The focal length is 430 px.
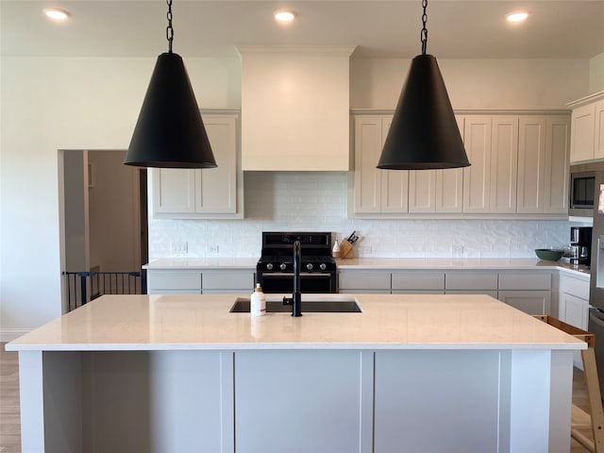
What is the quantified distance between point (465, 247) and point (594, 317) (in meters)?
1.48

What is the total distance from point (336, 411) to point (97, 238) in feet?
17.8

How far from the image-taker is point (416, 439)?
6.68 ft

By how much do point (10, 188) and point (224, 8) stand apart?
3.01 meters

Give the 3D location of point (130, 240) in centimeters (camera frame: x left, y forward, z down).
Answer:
(259, 650, 21)

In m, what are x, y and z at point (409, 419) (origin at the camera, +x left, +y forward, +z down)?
(-0.51, 2.03, 0.91)

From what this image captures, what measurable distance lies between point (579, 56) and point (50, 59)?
210 inches

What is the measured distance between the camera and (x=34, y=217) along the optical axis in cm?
448

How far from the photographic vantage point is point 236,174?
4152 millimetres

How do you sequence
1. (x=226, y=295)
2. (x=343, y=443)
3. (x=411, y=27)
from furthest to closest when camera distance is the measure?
1. (x=411, y=27)
2. (x=226, y=295)
3. (x=343, y=443)

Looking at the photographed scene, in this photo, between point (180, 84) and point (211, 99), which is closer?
point (180, 84)

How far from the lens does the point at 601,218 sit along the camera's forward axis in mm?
3170

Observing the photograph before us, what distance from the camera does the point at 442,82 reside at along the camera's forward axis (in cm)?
205

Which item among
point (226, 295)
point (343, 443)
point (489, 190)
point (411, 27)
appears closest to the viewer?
point (343, 443)

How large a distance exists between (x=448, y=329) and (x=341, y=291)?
2005 millimetres

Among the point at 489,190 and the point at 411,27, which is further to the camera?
the point at 489,190

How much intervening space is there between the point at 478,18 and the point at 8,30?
388 cm

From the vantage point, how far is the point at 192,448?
2057 mm

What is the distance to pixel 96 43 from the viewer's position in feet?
13.0

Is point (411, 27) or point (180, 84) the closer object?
point (180, 84)

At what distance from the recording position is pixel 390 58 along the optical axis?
4355 millimetres

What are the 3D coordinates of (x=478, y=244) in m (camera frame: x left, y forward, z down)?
(-1.86, 4.55, 0.19)

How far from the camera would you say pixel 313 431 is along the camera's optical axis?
203cm
